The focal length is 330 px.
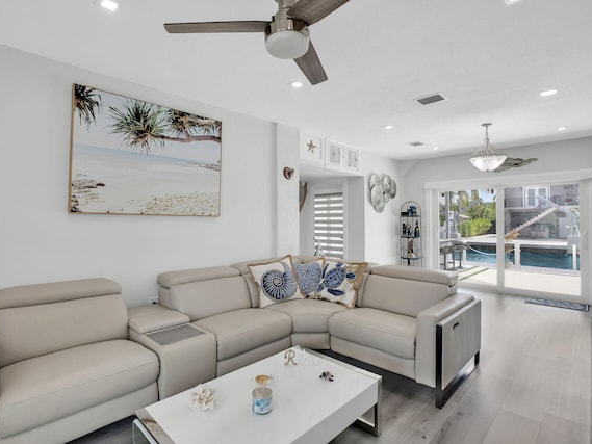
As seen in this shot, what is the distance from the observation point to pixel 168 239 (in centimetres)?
314

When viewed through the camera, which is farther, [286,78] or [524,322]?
[524,322]

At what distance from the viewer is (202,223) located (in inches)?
135

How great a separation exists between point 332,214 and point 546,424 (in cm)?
439

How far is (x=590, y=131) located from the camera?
460 cm

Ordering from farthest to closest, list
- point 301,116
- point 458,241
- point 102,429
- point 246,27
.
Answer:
point 458,241 > point 301,116 > point 102,429 > point 246,27

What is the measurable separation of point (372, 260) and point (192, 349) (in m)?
4.18

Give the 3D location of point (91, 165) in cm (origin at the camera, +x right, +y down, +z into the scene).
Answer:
(-166, -46, 261)

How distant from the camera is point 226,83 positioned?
2956mm

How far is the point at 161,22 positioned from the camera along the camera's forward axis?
6.69ft

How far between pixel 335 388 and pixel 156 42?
2.52m

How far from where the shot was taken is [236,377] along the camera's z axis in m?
1.93

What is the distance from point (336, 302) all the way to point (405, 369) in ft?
3.22

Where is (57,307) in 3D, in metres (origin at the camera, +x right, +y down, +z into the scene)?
(-1.66, 0.59, 2.23)

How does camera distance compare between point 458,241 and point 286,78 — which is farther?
point 458,241

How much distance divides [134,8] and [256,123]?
6.87 ft

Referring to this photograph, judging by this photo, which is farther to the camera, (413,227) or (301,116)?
(413,227)

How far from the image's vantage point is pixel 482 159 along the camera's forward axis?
420cm

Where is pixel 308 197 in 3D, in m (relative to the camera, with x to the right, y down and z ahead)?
(0.24, -0.50, 6.52)

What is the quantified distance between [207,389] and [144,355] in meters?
0.62

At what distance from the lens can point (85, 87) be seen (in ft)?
8.50

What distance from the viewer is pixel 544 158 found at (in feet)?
17.2

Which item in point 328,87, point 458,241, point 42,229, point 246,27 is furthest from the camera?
point 458,241
